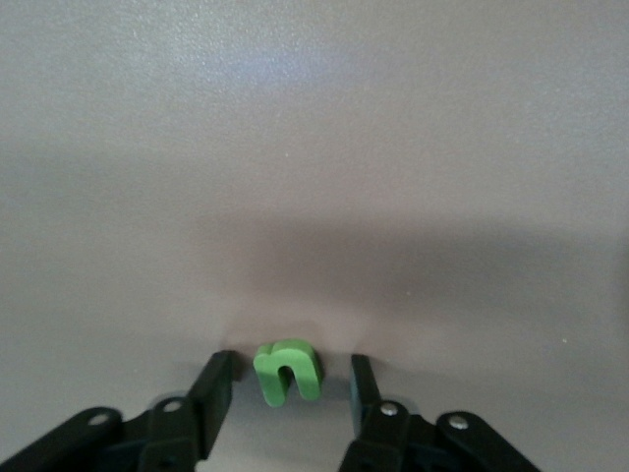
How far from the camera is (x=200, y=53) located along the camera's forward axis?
0.131 meters

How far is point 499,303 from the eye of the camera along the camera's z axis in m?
0.144

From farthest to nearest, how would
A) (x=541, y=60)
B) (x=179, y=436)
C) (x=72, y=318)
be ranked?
(x=72, y=318) → (x=541, y=60) → (x=179, y=436)

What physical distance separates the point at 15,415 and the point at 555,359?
0.757ft

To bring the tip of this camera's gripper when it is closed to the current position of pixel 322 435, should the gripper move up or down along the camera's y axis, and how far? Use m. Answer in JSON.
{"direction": "down", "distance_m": 0.025}

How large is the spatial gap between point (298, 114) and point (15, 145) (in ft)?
0.352

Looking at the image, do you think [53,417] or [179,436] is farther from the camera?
[53,417]

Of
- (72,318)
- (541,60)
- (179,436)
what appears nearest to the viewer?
(179,436)

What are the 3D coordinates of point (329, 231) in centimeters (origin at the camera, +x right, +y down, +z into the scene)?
(0.5, -0.2, 14.2)

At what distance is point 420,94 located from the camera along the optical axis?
13.0cm

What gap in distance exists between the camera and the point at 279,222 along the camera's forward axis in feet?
0.468

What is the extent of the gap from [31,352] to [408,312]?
0.159 metres

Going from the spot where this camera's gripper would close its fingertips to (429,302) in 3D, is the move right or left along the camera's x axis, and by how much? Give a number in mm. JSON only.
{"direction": "right", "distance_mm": 54}

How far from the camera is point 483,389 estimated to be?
0.153 meters

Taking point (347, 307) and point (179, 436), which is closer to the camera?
point (179, 436)

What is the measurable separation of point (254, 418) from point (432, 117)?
0.459 ft

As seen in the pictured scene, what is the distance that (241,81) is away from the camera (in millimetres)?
132

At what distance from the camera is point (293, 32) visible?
12.8 cm

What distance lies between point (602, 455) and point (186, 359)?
0.176 meters

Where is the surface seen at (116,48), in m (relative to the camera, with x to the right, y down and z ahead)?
(-0.070, -0.066, 0.132)

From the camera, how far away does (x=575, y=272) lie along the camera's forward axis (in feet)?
0.460

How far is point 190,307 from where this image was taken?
0.499ft

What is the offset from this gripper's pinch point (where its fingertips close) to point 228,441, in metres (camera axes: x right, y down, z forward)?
(-0.028, 0.029, 0.001)

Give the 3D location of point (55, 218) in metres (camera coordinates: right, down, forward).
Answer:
(-0.102, -0.007, 0.147)

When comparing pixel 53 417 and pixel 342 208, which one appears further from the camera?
pixel 53 417

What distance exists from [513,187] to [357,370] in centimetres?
8.7

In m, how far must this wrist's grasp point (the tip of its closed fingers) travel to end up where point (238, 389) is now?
0.023
